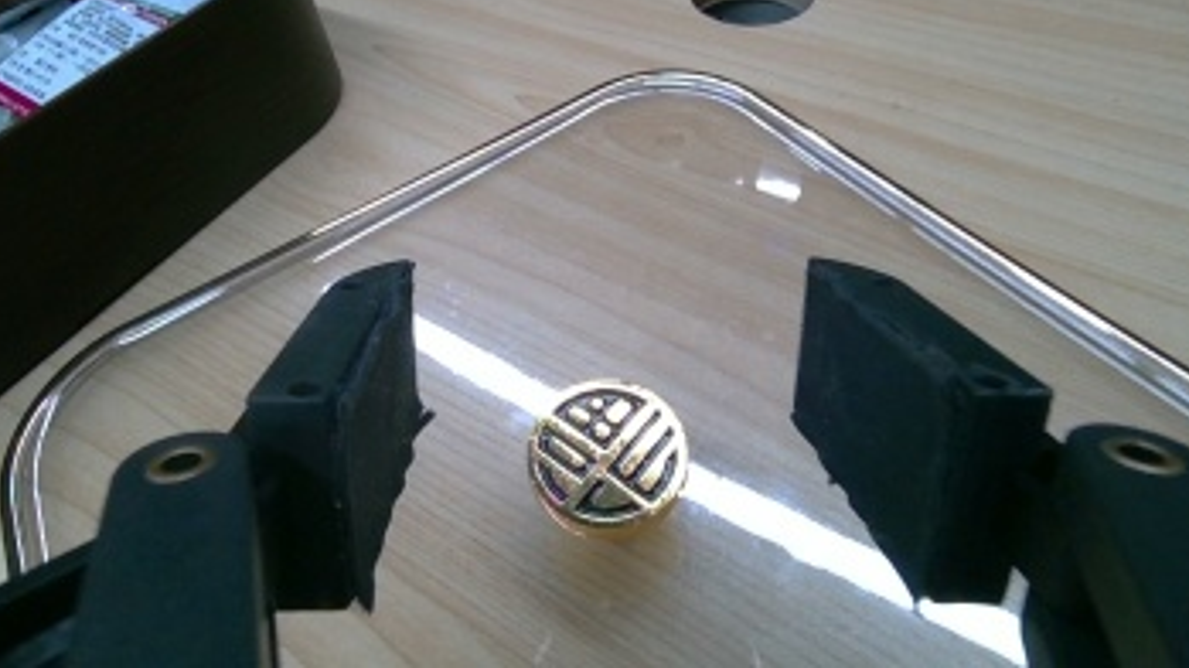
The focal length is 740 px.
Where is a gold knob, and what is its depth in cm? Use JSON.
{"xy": [608, 441], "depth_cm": 15.1}
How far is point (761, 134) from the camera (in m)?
0.249
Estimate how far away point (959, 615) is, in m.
0.150
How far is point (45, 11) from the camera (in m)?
0.251
